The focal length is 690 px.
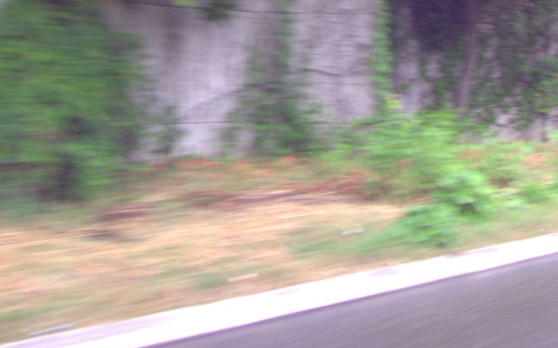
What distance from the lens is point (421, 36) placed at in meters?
12.3

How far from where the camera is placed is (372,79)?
9.47 m

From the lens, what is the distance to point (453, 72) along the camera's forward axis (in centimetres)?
1267

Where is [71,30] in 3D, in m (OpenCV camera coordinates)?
(-2.08, -1.41, 7.05)

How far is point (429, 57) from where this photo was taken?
12.5 metres

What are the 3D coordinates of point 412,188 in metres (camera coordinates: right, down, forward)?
(1.52, 0.16, 7.72)

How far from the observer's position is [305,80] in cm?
973

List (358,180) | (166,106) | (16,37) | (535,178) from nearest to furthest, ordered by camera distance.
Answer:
1. (16,37)
2. (358,180)
3. (535,178)
4. (166,106)

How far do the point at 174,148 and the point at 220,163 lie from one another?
738 millimetres

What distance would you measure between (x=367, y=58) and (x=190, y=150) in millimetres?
2719

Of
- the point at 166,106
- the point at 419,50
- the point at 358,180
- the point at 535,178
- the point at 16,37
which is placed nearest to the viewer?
the point at 16,37

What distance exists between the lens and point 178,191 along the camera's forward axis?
7331 millimetres

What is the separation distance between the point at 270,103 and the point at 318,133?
0.80m

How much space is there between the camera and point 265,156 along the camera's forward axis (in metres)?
9.66

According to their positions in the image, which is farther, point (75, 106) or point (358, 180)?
point (358, 180)

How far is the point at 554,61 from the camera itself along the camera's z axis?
12.3m

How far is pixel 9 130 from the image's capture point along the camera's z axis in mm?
6222

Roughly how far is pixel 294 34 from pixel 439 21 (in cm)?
373

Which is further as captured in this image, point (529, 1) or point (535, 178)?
point (529, 1)

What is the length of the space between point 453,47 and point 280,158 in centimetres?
539

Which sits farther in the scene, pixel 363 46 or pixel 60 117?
pixel 363 46

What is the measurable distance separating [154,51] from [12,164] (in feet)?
10.1

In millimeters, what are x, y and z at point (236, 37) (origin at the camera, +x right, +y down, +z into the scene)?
(-589, -1843, 9566)
